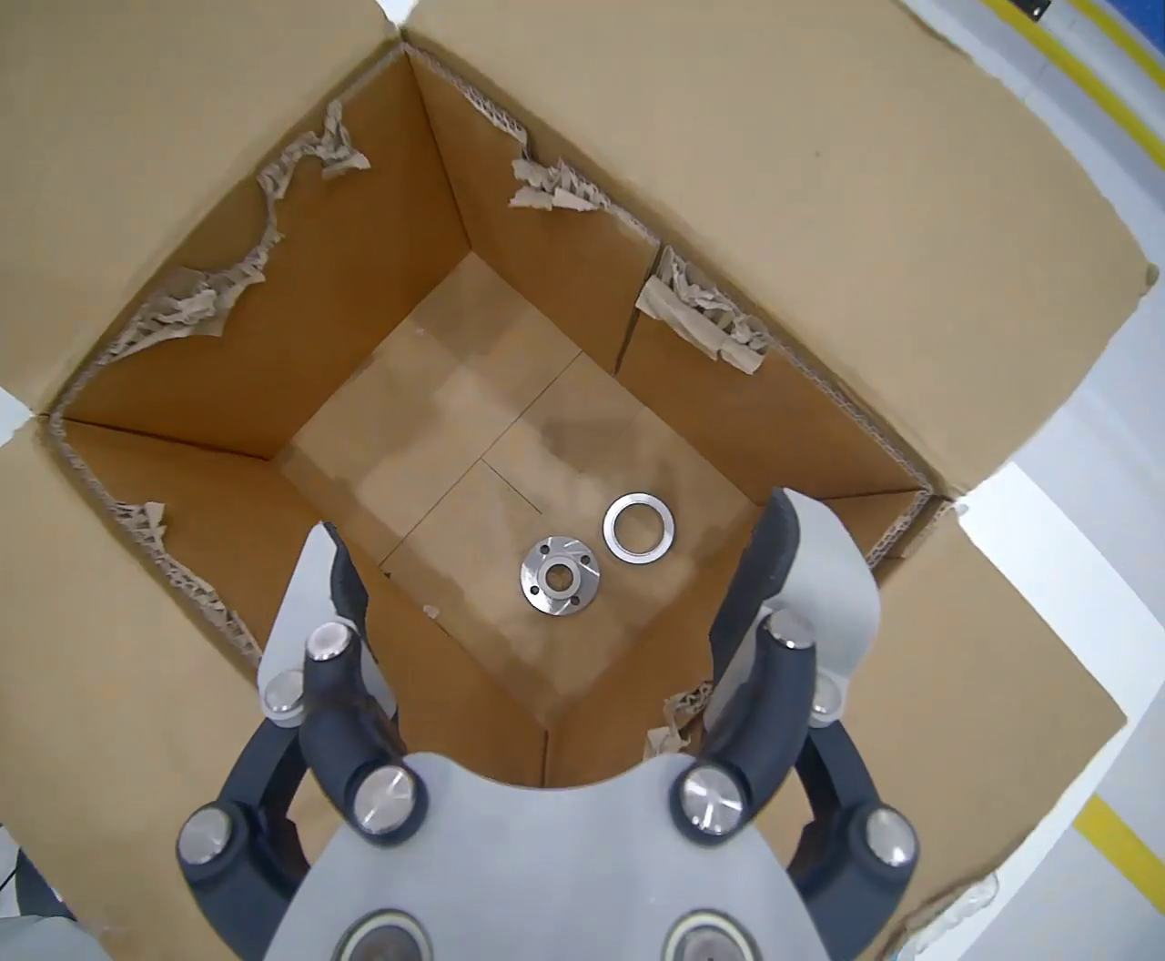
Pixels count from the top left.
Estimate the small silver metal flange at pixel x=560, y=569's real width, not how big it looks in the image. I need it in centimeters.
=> 5.5 centimeters
